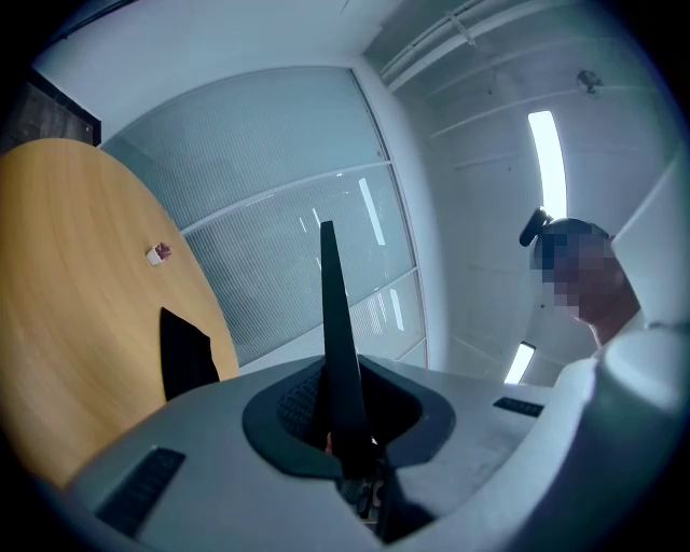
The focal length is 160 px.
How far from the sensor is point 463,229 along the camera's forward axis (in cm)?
190.2

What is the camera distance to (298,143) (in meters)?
0.97

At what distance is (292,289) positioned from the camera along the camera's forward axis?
119.2cm

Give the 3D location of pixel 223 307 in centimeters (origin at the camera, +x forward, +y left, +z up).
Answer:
(100.5, 85.4, -21.8)

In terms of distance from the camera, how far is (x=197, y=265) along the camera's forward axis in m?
0.69

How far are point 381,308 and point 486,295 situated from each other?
1.87m

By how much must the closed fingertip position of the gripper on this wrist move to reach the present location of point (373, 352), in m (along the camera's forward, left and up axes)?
(1.547, -0.323, -0.757)

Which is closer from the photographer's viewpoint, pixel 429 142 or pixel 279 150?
pixel 279 150

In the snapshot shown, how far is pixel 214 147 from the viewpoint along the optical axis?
74.6 cm

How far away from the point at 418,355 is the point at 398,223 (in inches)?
70.73

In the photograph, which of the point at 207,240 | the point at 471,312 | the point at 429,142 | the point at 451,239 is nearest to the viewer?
the point at 207,240

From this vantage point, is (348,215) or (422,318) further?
(422,318)

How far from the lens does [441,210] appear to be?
5.522 ft

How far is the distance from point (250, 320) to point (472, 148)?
2.90 metres

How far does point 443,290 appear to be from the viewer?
1988 mm

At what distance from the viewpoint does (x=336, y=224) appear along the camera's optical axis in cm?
123.3

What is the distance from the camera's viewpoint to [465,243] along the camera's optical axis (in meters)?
1.97

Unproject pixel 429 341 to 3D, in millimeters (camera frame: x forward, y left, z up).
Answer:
(2096, -1247, -922)

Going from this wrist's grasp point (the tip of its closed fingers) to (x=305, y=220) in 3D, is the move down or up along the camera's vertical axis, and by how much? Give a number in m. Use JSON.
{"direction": "up", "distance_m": 0.469}

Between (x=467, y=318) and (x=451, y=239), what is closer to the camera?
(x=451, y=239)

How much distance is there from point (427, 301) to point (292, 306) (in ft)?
5.18

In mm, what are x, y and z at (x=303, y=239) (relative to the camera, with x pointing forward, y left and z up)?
(1157, 290, 276)

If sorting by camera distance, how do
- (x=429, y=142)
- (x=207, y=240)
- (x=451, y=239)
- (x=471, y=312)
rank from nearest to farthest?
(x=207, y=240), (x=429, y=142), (x=451, y=239), (x=471, y=312)

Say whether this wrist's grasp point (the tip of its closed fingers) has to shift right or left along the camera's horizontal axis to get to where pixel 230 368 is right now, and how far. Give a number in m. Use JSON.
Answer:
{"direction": "left", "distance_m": 0.489}

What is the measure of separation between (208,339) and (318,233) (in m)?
0.96

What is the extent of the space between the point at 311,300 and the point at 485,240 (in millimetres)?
2331

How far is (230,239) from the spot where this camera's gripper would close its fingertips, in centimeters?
118.1
